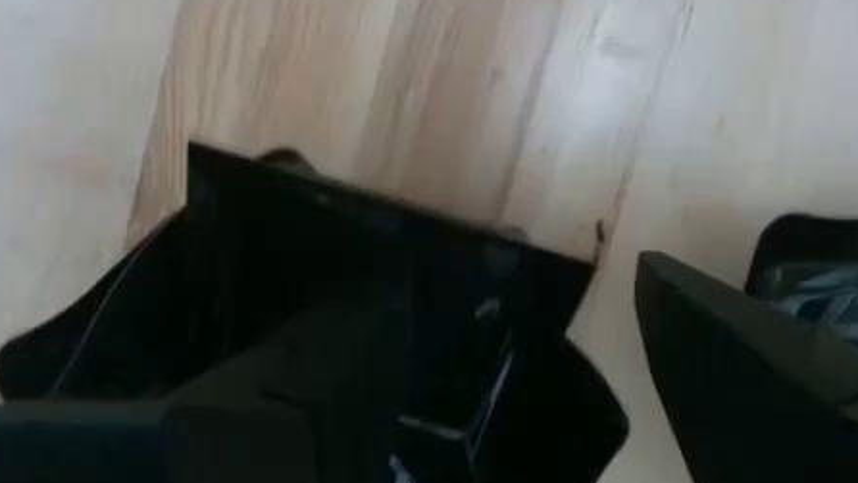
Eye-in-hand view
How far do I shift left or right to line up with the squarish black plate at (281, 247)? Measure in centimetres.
left by 4.2

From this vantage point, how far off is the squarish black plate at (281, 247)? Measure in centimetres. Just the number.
10.8

